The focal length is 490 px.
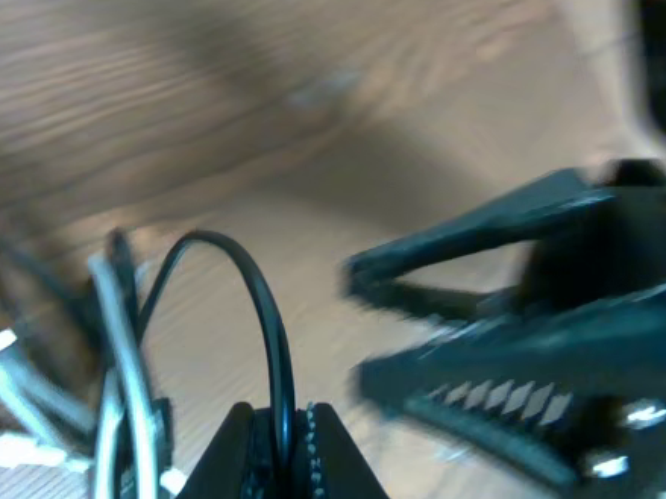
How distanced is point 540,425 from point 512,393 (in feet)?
0.074

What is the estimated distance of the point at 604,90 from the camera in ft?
2.439

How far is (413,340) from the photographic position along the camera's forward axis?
377mm

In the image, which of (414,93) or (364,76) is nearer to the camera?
(364,76)

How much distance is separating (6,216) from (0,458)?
0.371 ft

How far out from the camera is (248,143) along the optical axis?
0.329m

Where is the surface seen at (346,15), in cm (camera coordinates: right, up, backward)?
(1.1, 20.1, -42.8)

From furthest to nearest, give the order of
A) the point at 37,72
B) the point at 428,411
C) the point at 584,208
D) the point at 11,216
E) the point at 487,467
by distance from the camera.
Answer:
the point at 487,467, the point at 37,72, the point at 11,216, the point at 584,208, the point at 428,411

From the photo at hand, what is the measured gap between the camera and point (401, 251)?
160 mm

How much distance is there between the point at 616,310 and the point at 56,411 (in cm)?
22.8

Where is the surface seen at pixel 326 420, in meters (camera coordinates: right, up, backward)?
(-0.001, -0.029, -0.083)

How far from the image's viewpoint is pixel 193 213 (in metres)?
0.291

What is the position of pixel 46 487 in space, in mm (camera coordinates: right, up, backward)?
(-130, -109, -209)

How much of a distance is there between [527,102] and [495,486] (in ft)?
1.361

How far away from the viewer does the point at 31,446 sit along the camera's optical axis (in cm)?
21.0

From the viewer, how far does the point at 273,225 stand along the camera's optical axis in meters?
0.325

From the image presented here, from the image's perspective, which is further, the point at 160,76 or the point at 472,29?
the point at 472,29

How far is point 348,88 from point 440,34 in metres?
0.168

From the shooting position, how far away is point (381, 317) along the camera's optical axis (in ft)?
1.189

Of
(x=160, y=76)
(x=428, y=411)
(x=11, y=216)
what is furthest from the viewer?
(x=160, y=76)

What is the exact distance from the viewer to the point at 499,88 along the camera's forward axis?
1.828 ft

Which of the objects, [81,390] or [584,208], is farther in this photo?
[81,390]

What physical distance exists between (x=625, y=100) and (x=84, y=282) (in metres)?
0.787
